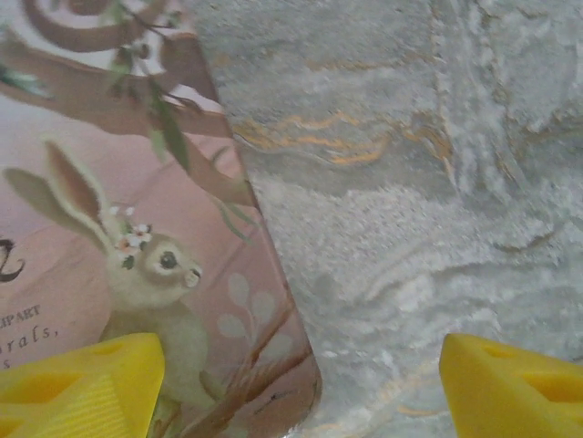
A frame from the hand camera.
Operator: How much distance separates the camera from pixel 544,399?
Robot: I'd say 2.4in.
Operator: Is pixel 248,129 farther from the camera than pixel 127,410? (Y/N)
Robot: Y
Operator: Where along the depth axis is pixel 359,334, counting from the camera?
Robot: It's 7.4in away.
Operator: the depth at pixel 287,75?
Robot: 7.4in.
Operator: What's the depth to pixel 332,153?
Robot: Roughly 7.5in from the viewpoint.
